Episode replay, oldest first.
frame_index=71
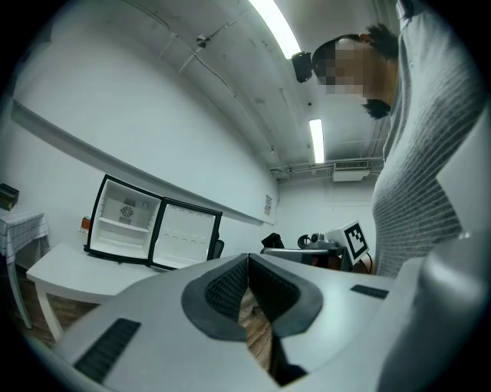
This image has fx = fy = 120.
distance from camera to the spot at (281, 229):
3.35 meters
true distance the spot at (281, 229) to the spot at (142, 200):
3.36 meters
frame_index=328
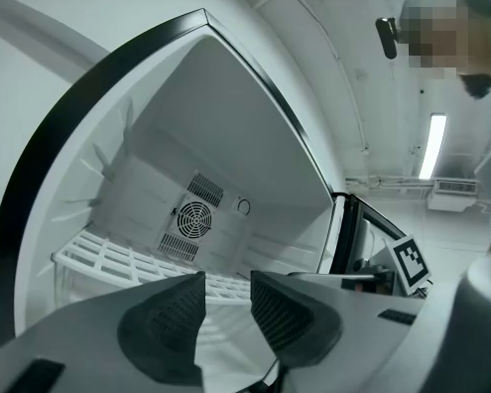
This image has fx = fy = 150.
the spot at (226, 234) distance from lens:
0.38 meters
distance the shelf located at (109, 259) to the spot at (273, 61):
1.65 meters
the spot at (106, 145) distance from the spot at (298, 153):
0.24 meters
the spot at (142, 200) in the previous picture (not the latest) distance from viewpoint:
0.74 meters
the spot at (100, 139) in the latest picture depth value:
0.07 meters
